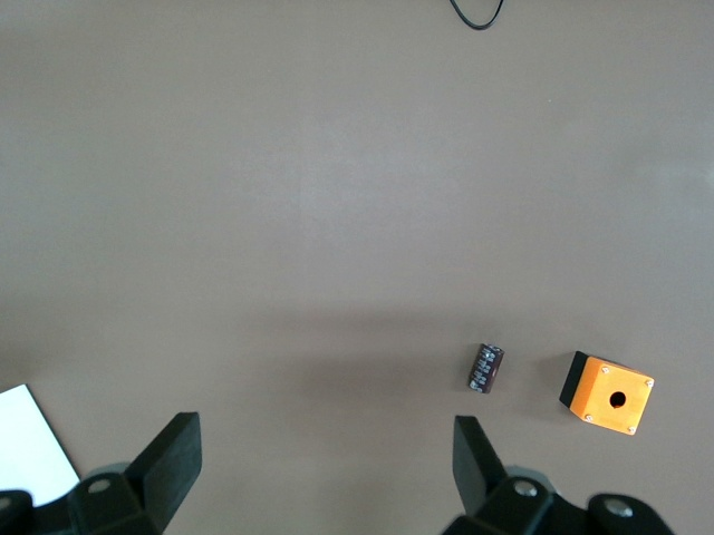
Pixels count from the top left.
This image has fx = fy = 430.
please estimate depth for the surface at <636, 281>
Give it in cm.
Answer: Somewhere near 58.9 centimetres.
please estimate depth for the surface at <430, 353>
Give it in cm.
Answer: Somewhere near 59.8 centimetres.
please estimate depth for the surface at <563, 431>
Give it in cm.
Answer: Somewhere near 60.8 centimetres.
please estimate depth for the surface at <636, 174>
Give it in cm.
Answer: Somewhere near 57.6 centimetres.
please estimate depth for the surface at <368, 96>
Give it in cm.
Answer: Somewhere near 56.7 centimetres.
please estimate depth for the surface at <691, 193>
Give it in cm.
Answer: Somewhere near 57.9 centimetres.
